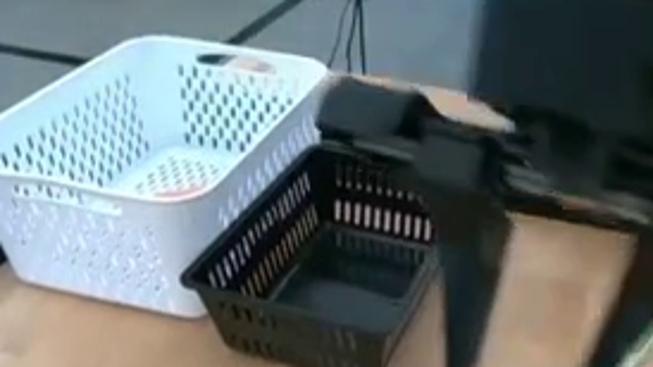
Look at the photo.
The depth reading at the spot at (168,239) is 0.408 m.
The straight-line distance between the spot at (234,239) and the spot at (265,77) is 0.164 m.
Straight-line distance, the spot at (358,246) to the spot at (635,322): 0.288 m.
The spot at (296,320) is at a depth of 0.374 m.
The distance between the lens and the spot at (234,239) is 0.425 m.
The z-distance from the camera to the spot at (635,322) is 0.218 m.
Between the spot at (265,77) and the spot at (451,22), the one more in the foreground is the spot at (265,77).
